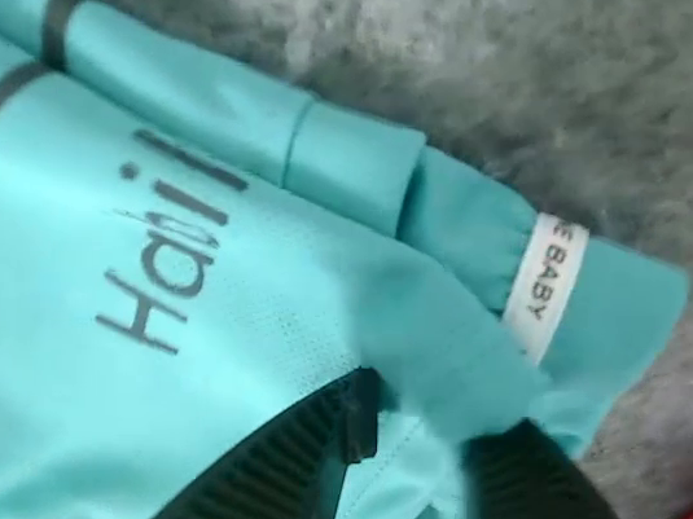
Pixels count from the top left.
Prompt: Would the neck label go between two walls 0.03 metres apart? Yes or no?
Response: yes

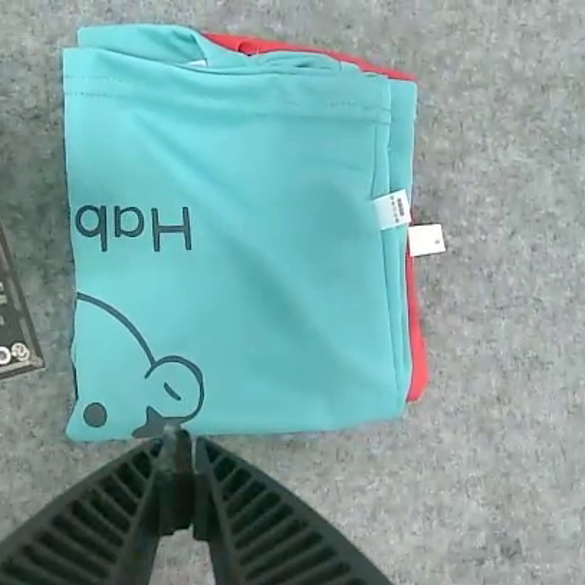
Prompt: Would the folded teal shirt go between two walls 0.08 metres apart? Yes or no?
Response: no

